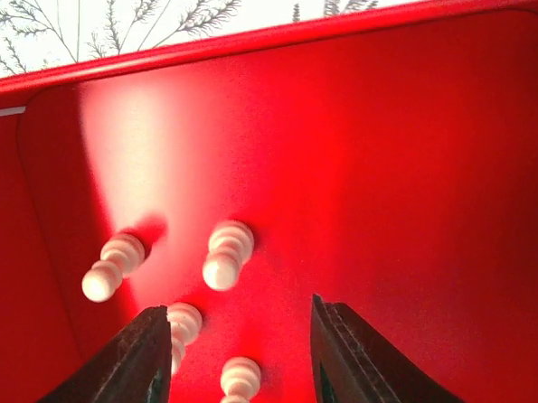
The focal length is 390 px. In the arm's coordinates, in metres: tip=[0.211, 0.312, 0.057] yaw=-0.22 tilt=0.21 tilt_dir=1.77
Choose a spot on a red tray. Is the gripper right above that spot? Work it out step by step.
Red tray: pixel (400, 132)
Going straight down, the gripper lands at: (261, 250)
Offset right in the picture: about 0.045 m
Offset up in the picture: about 0.043 m
Picture right, in the arm's axes = (cos(yaw), sin(yaw)) = (cos(-0.22), sin(-0.22)) = (0.976, -0.218)
Picture up, in the arm's axes = (-sin(yaw), cos(yaw)) = (0.218, 0.976)
Move = offset right * picture right + offset up * picture up = 0.045 * (0.976, -0.218) + 0.043 * (0.218, 0.976) = (0.053, 0.032) m
Goal = tip + move = (0.211, 0.312) + (0.053, 0.032) = (0.264, 0.344) m
Length of the move = sqrt(0.053^2 + 0.032^2) = 0.062 m
Lined up (within 0.02 m)? 0.062 >= 0.02, so no
